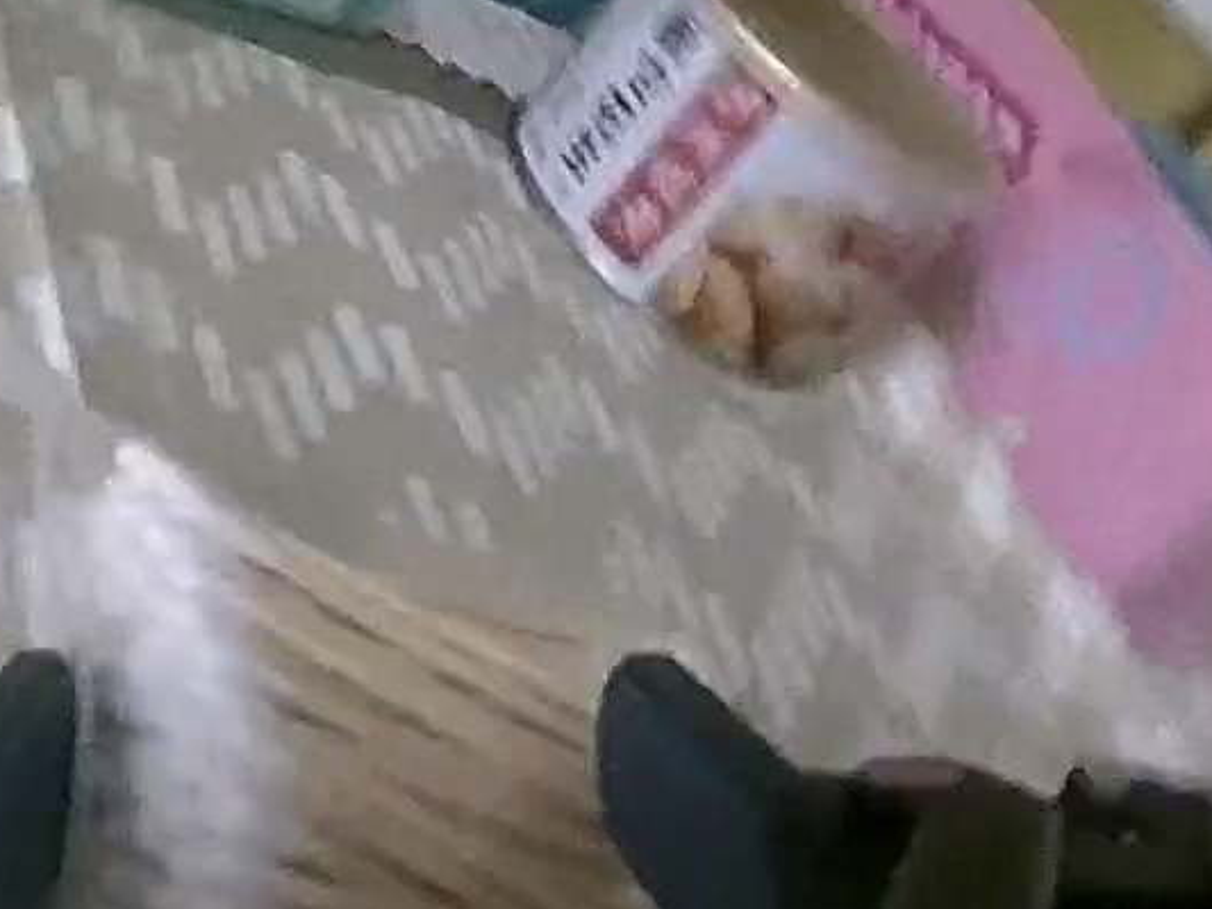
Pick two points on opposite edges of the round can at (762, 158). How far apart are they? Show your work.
Real span ≈ 7.5 cm
Opposite edges: (588, 30), (919, 274)
Span in the image = √((919 − 588)² + (274 − 30)²) = 411 px
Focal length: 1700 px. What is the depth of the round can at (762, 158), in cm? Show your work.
Distance from the camera = focal length × real span / span in the image = 1700 × 7.5 / 411 = 31.0 cm
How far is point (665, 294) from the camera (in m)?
0.30
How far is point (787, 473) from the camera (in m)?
0.29
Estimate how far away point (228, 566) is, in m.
0.16
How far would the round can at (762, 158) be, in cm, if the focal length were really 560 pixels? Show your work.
Distance from the camera = focal length × real span / span in the image = 560 × 7.5 / 411 = 10.2 cm
